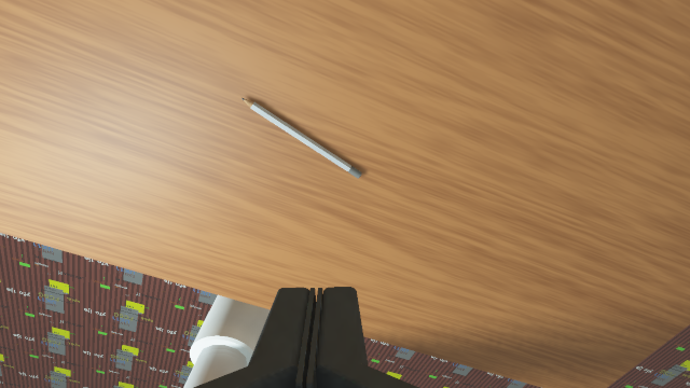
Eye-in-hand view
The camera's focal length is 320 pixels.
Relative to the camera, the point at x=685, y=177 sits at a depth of 309 mm.
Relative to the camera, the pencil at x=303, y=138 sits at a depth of 291 mm.
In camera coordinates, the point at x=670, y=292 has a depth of 377 mm.
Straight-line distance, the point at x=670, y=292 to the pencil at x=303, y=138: 466 mm.
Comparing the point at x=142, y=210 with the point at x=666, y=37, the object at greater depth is the point at x=142, y=210.
